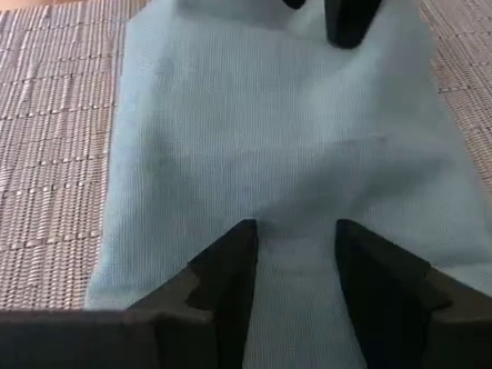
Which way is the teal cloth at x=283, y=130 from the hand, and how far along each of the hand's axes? left 3 mm, then up 27 mm, then forward 24 mm
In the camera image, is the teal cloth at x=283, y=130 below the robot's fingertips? no
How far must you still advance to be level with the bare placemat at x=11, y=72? 65 mm
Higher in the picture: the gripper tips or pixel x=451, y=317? the gripper tips
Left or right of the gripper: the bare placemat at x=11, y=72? left
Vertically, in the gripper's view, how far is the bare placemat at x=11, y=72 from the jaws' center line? up 43 mm
